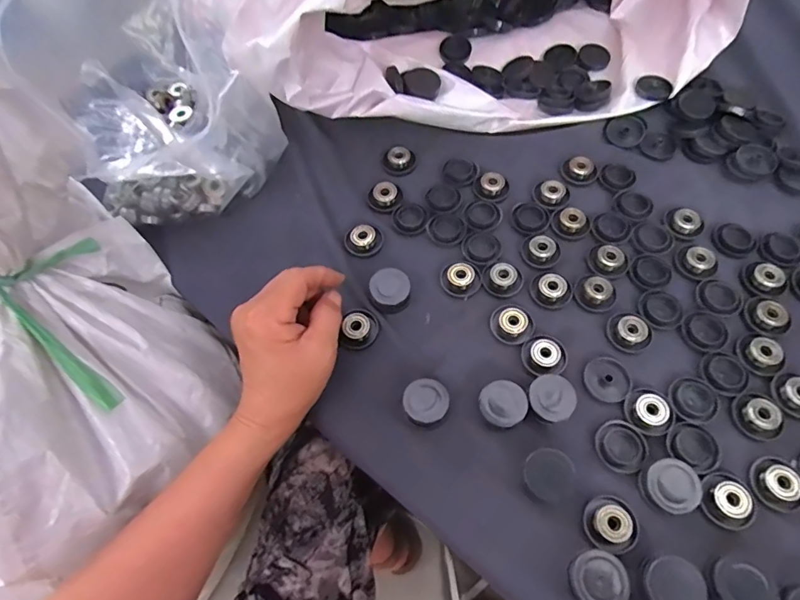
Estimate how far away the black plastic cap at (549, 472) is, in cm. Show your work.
Opposite edges: (549, 447), (549, 503)
Physical size ≈ 3.7 cm
Size in the image = 503 − 447 = 56 px
Focal length ≈ 480 px
Distance = focal length × physical size ÷ size in the image = 480 × 3.7 ÷ 56 = 31.7 cm
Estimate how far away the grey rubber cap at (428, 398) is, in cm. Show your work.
Opposite edges: (402, 401), (449, 401)
Physical size ≈ 3.5 cm
Size in the image = 449 − 402 = 47 px
Distance = focal length × physical size ÷ size in the image = 480 × 3.5 ÷ 47 = 35.7 cm
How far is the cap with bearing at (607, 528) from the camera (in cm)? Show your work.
Opposite edges: (611, 496), (611, 552)
Physical size ≈ 3.6 cm
Size in the image = 552 − 496 = 56 px
Distance = focal length × physical size ÷ size in the image = 480 × 3.6 ÷ 56 = 30.9 cm
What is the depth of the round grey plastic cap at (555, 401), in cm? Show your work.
Opposite edges: (528, 398), (577, 398)
Physical size ≈ 3.5 cm
Size in the image = 577 − 528 = 49 px
Distance = focal length × physical size ÷ size in the image = 480 × 3.5 ÷ 49 = 34.3 cm
